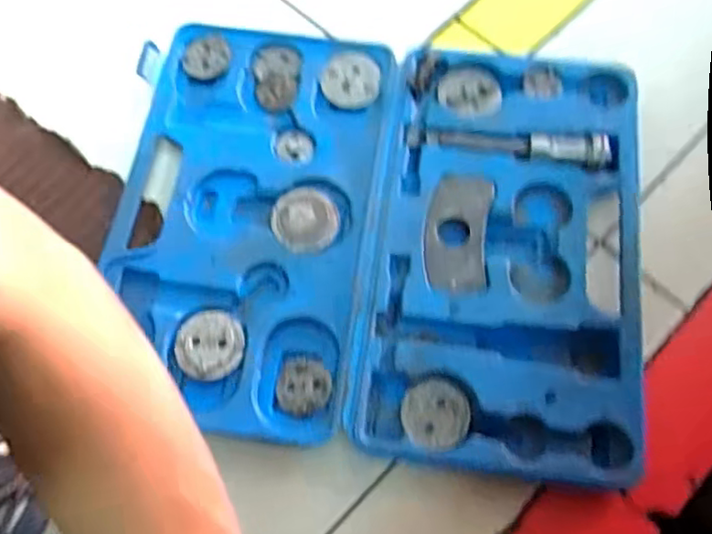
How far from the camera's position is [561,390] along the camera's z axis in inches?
17.06

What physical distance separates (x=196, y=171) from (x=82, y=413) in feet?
1.000

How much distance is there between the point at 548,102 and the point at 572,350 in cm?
21.4

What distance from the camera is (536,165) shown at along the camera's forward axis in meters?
0.507

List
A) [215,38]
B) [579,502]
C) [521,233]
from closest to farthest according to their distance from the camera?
[579,502]
[521,233]
[215,38]

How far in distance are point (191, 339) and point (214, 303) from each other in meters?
0.032

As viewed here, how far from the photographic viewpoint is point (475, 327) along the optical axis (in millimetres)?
459

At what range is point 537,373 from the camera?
0.440 meters

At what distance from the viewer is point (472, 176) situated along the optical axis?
19.74 inches

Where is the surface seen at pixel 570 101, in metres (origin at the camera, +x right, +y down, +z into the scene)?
(0.179, -0.138, 0.533)

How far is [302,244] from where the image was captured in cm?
49.4

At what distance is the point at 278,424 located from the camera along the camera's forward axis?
1.466 ft

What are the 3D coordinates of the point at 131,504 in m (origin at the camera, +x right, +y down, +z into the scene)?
(-0.095, 0.100, 0.270)

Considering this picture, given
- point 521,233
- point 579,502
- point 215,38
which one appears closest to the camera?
point 579,502

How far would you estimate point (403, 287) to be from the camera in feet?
1.557

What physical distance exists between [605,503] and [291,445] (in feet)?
0.698

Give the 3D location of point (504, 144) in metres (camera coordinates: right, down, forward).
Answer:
(0.119, -0.099, 0.515)

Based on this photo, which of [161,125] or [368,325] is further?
[161,125]

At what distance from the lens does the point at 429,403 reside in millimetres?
445

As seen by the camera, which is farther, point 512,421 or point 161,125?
point 161,125

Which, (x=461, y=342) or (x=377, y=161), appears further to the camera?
(x=377, y=161)

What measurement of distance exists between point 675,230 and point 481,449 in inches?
20.97

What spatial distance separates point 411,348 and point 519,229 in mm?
126
